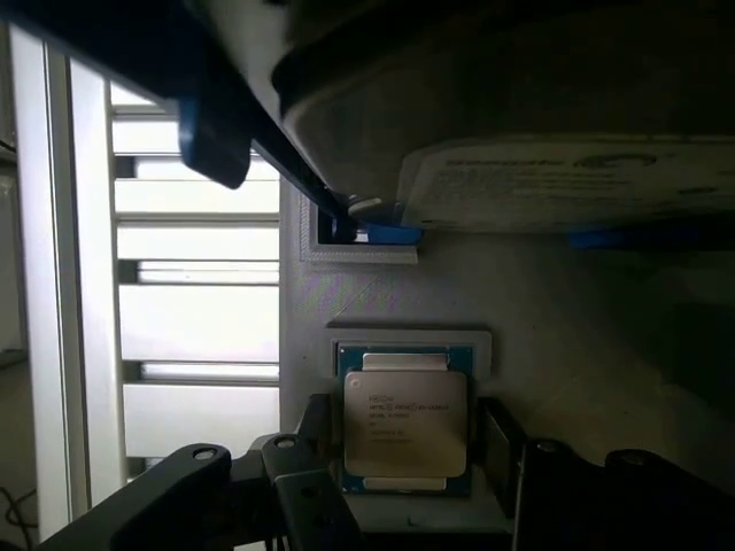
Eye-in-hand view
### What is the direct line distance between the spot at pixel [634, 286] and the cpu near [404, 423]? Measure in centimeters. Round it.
9 centimeters

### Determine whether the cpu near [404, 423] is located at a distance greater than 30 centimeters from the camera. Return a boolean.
false

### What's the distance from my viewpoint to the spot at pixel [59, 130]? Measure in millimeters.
172 millimeters

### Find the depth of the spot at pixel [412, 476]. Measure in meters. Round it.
0.15 meters

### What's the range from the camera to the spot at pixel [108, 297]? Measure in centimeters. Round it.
18 centimeters

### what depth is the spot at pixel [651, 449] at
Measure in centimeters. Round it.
16 centimeters

